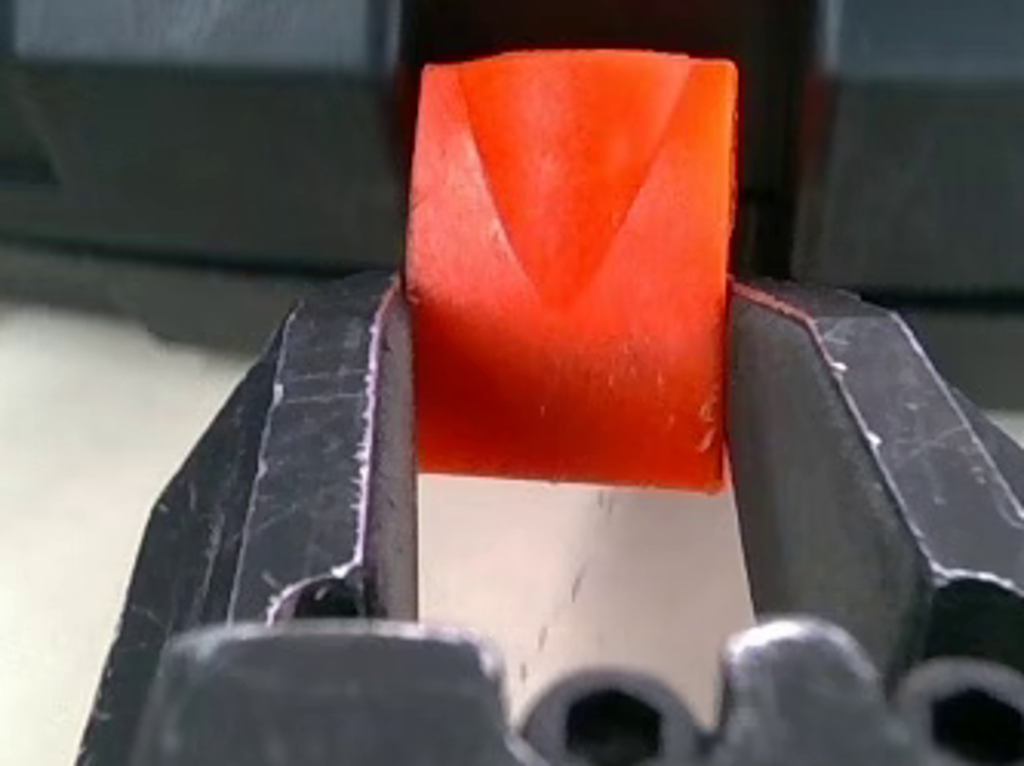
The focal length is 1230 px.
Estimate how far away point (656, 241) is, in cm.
10.0
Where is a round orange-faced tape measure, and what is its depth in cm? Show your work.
Pixel: (570, 176)
Edge pixels: (559, 477), (578, 53)
Apparent size = sqrt((578 - 559)^2 + (477 - 53)^2) = 424 px
True size: about 3.5 cm
Depth = focal length * true size / apparent size = 1230 * 3.5 / 424 = 10.2 cm
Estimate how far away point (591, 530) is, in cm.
13.7
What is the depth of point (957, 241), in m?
0.12
